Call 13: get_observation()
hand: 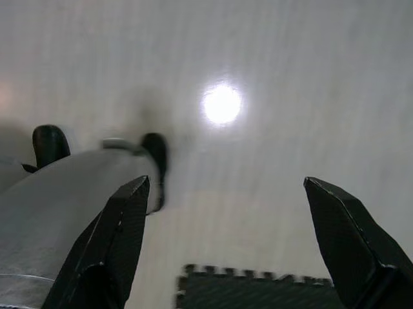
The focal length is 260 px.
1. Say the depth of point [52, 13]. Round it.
22 inches
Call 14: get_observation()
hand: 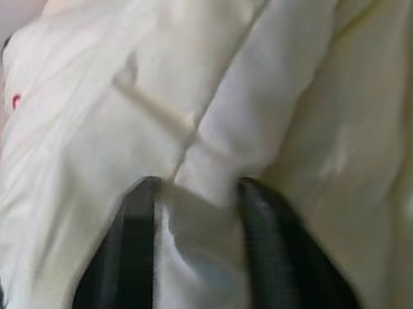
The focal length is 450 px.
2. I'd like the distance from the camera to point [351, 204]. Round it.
6 inches
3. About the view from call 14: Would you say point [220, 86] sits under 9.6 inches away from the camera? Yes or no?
yes
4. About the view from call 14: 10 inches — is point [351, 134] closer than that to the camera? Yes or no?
yes
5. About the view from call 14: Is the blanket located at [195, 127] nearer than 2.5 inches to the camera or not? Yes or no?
no
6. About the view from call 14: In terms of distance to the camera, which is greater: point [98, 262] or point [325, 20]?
point [325, 20]
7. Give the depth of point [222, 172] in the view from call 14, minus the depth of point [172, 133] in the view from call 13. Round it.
-19 inches
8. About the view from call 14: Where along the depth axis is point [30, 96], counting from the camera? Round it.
12 inches
